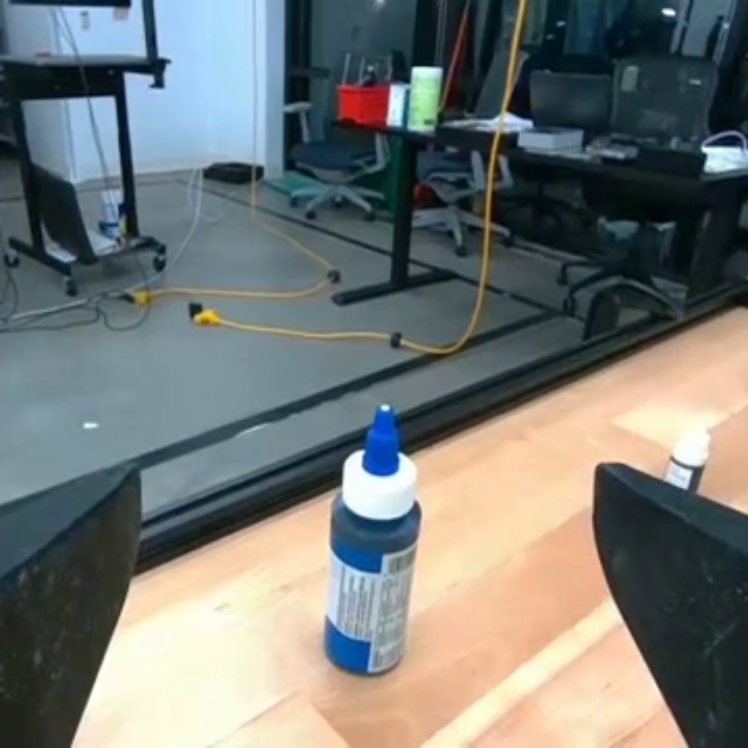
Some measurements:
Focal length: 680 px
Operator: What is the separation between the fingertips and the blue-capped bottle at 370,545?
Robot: 0.14 metres
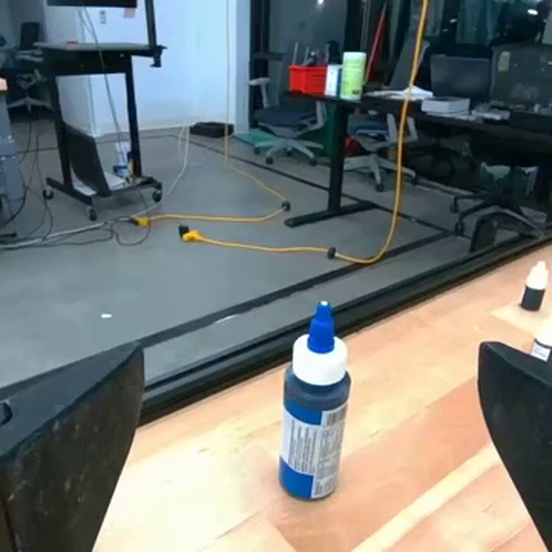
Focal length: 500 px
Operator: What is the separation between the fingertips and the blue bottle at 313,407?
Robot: 0.15 metres
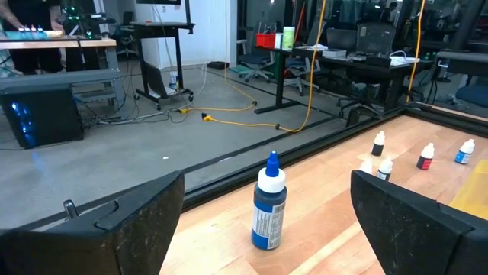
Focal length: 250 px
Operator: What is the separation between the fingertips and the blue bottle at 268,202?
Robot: 0.15 metres
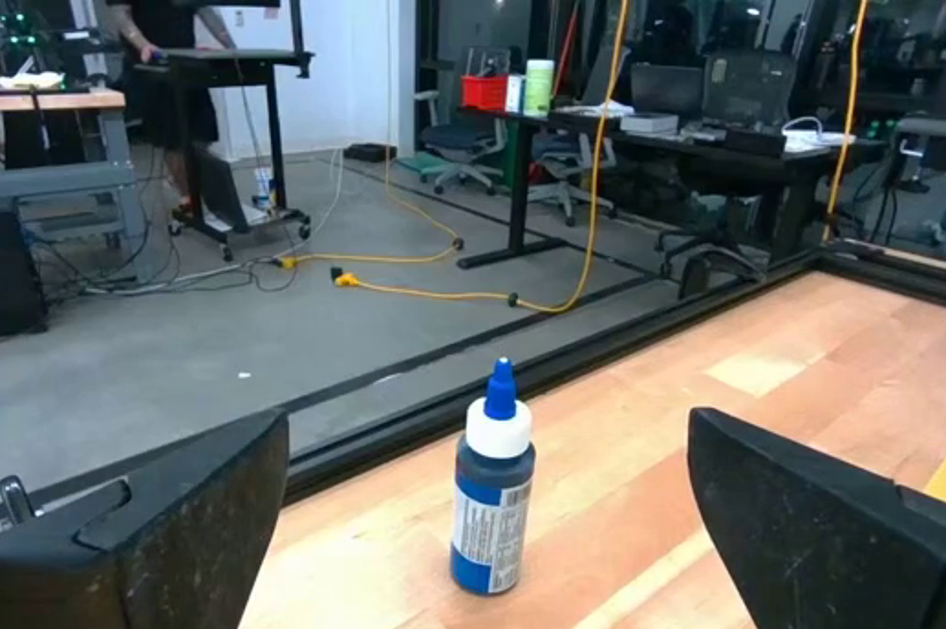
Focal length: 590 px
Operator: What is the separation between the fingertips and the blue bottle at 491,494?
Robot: 0.15 metres
